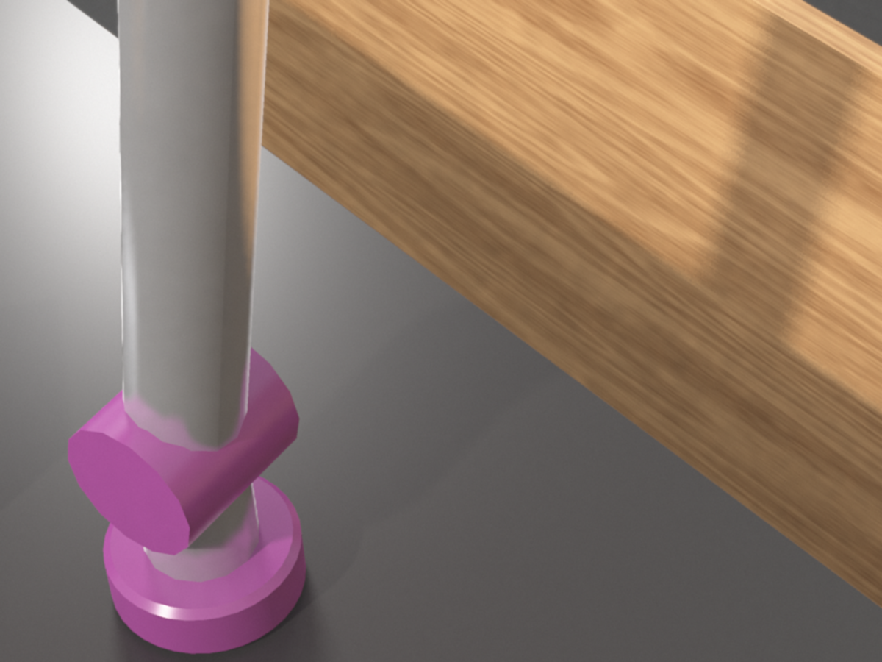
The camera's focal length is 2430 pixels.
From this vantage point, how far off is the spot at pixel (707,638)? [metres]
About 1.22 m from the camera.

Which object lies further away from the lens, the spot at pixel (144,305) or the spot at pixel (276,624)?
The more distant is the spot at pixel (276,624).

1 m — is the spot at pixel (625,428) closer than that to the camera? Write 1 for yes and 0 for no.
0

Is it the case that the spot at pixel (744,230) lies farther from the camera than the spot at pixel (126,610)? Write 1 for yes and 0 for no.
1

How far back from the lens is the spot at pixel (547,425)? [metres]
1.32 m.

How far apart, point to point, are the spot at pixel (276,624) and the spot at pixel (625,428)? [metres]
roughly 0.23 m

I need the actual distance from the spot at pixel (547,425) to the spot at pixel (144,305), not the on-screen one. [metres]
Straight line: 0.33 m.

